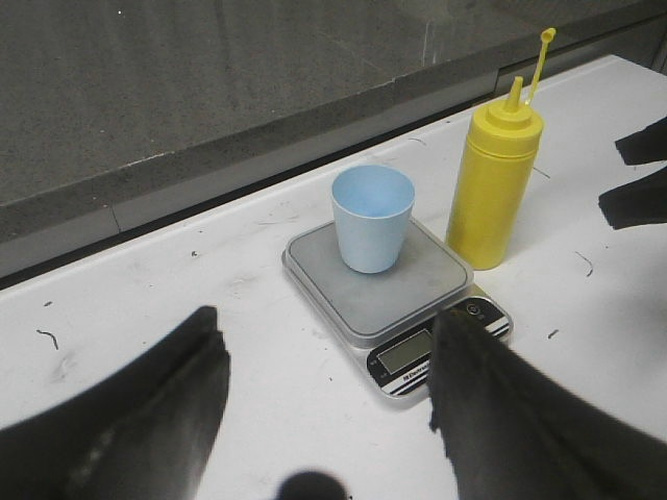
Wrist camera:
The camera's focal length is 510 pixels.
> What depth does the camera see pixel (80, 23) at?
roughly 792 mm
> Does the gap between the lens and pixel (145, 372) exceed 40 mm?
yes
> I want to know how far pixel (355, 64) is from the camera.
roughly 687 mm
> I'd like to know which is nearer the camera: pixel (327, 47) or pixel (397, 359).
pixel (397, 359)
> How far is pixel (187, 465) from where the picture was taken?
roughly 92 mm
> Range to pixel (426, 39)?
roughly 747 mm
